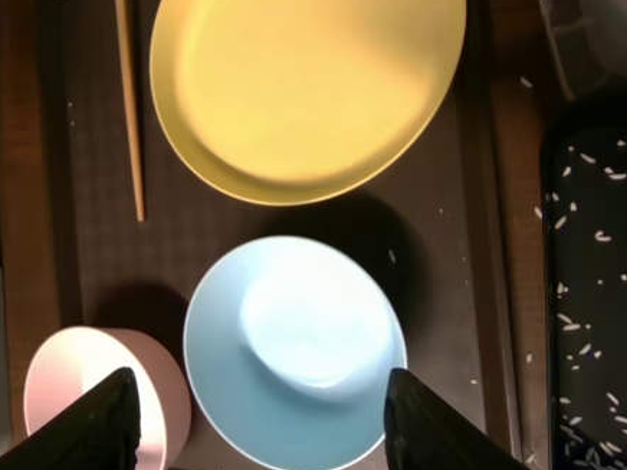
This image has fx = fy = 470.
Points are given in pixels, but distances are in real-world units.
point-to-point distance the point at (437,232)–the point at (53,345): 0.247 meters.
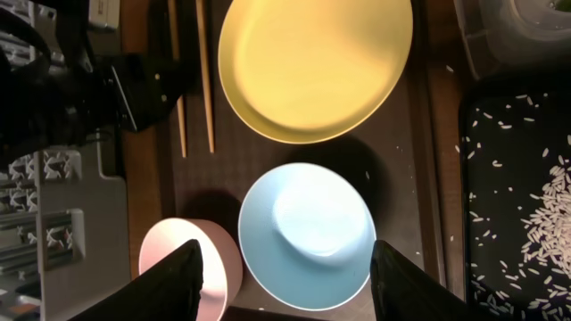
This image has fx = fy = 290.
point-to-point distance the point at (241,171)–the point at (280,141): 0.065 meters.
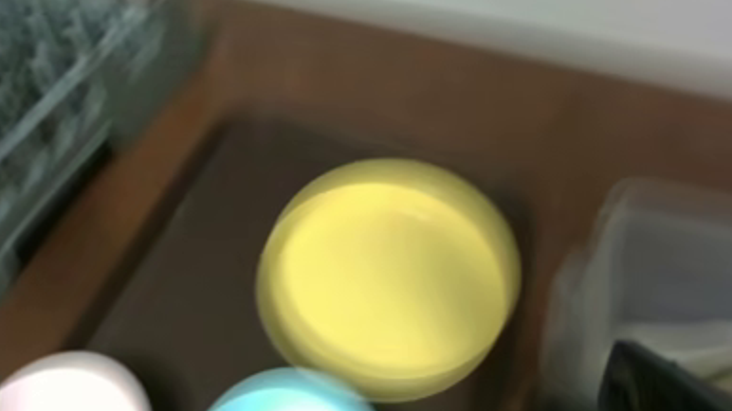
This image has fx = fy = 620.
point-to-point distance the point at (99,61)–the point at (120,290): 0.195 meters.
